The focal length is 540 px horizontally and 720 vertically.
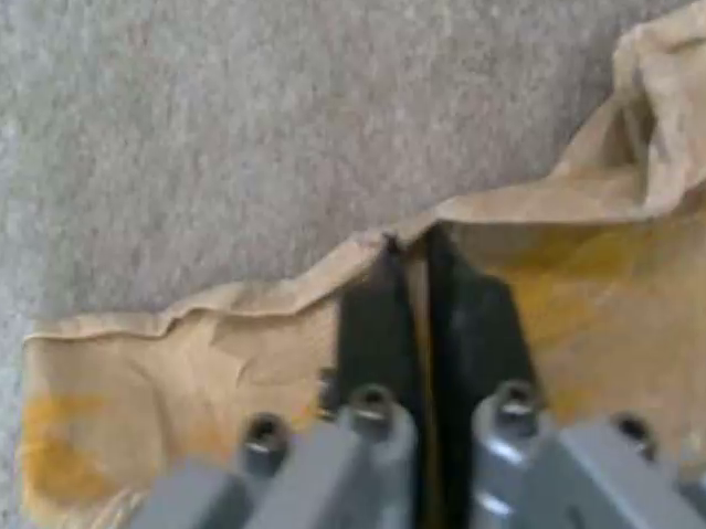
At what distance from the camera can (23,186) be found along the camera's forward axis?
152 millimetres

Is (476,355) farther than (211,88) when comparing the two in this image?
No

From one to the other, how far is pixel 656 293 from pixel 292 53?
0.097 meters

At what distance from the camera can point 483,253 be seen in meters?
0.127

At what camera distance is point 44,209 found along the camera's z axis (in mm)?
151

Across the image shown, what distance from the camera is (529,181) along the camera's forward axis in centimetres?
13.1

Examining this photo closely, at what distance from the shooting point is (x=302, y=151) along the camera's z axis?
13.7 centimetres

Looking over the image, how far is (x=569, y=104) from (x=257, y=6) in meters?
0.079

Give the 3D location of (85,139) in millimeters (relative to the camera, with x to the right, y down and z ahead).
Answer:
(-73, -26, 148)

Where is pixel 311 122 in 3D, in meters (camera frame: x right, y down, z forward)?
(-0.011, -0.027, 0.137)

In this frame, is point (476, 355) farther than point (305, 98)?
No

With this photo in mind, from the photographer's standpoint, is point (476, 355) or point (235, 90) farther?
point (235, 90)

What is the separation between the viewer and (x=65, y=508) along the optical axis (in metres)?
0.129

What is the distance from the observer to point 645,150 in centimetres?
12.2

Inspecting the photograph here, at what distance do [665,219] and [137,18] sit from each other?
13.7cm

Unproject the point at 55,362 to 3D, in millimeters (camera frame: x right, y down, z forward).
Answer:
(-76, 19, 138)

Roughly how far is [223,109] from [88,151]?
4.0 cm

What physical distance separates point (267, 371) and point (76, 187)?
68mm

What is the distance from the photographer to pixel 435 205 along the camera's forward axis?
0.130 m

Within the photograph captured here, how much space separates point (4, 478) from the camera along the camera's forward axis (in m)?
0.155
